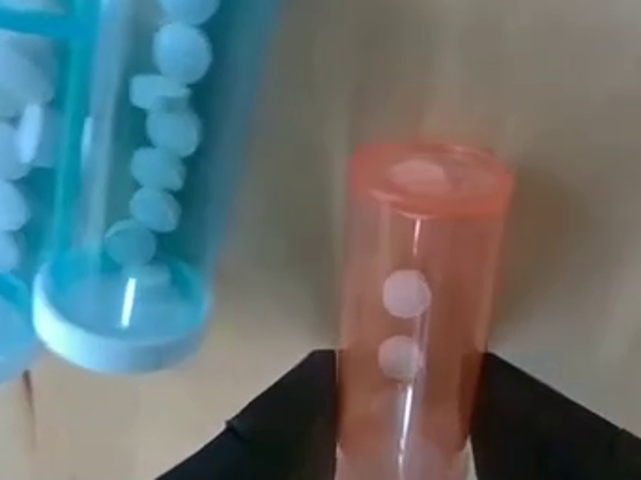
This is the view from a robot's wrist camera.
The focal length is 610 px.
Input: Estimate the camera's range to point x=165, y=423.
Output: Looks like 12.5 cm.
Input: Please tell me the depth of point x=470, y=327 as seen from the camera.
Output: 9.0 cm from the camera.
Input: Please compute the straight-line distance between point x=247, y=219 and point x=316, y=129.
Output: Around 2.0 cm.
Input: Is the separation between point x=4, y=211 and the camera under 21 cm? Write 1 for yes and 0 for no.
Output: 1
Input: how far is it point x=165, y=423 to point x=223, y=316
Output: Approximately 3.3 cm.
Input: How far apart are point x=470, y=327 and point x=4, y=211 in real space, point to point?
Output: I get 7.1 cm.
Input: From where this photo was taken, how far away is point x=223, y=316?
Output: 10.9 cm or so.
